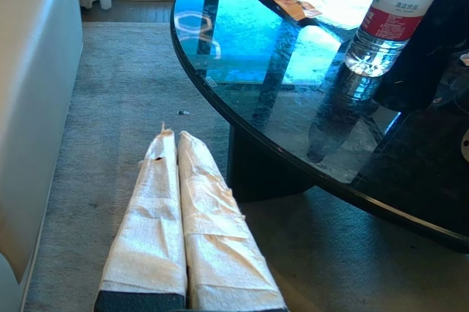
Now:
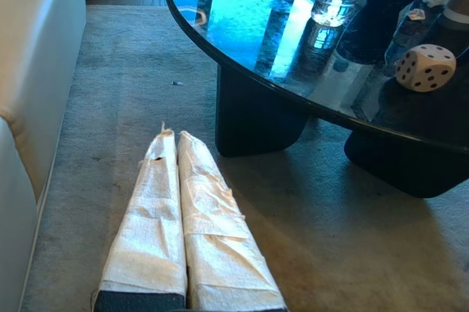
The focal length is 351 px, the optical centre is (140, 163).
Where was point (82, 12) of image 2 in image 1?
[78, 35]
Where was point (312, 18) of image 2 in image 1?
[345, 63]
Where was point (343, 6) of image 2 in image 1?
[388, 54]
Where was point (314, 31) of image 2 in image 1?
[350, 80]
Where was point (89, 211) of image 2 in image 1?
[84, 271]
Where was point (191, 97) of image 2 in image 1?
[199, 129]
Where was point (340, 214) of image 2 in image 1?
[370, 274]
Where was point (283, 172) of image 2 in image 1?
[303, 221]
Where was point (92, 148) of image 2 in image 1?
[89, 192]
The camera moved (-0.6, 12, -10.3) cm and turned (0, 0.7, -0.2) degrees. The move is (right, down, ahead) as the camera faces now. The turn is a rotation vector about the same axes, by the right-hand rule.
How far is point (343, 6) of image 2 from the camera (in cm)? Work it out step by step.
In image 1: (388, 54)
Lens distortion: too large to triangulate
Depth ≈ 59.7 cm
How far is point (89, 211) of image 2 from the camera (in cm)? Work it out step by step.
In image 1: (84, 271)
Lens distortion: small
Without the rotation = (84, 271) rotated by (0, -0.7, 0.2) degrees = (79, 271)
Disparity in y = 271 − 211 = 60 px
Pixels from centre = 271 − 163 = 108 px
Depth = (focal length × move down − pixels from centre × move ahead) / disparity = (351 × 12 − 108 × (-10.3)) / 60 = (4212 − (-1112.4)) / 60 = 5324.4 / 60 = 88.7 cm
